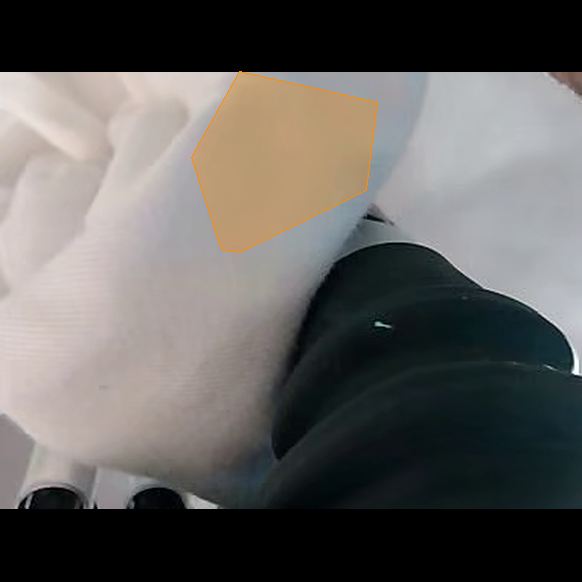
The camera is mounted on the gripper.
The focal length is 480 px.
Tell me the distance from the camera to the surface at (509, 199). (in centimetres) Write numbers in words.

thirteen centimetres

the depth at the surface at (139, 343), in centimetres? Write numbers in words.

eight centimetres

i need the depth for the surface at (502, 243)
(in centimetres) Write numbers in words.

thirteen centimetres

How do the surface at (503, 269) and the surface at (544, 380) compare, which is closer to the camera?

the surface at (544, 380)

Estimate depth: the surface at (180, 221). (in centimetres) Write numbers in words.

eight centimetres

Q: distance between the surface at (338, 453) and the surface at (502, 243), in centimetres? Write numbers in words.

eight centimetres

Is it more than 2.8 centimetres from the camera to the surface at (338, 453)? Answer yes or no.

yes

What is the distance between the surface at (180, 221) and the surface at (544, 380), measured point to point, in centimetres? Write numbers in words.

six centimetres

